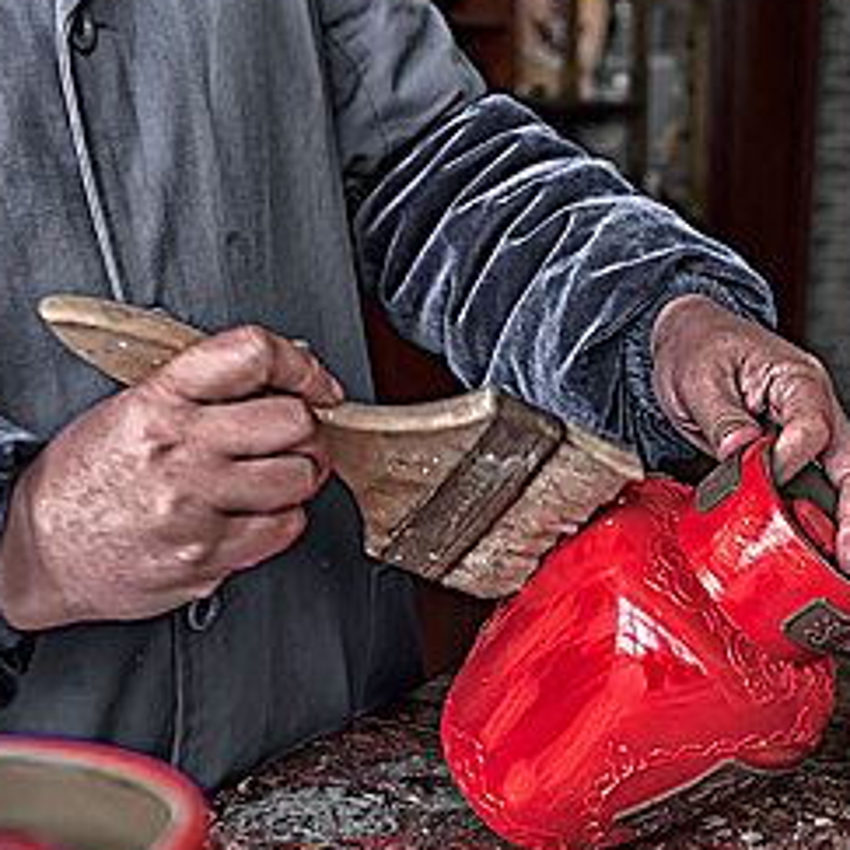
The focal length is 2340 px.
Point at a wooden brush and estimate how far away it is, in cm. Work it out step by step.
Location: (411, 459)
Edge pixels: (40, 313), (578, 522)
Size in the image = √((578 − 40)² + (522 − 313)²) = 577 px
Physical size ≈ 21.1 cm
Distance = focal length × physical size / size in the image = 2340 × 21.1 / 577 = 85.6 cm
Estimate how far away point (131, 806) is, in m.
0.573
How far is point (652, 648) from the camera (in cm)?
85.7
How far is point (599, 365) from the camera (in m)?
1.096
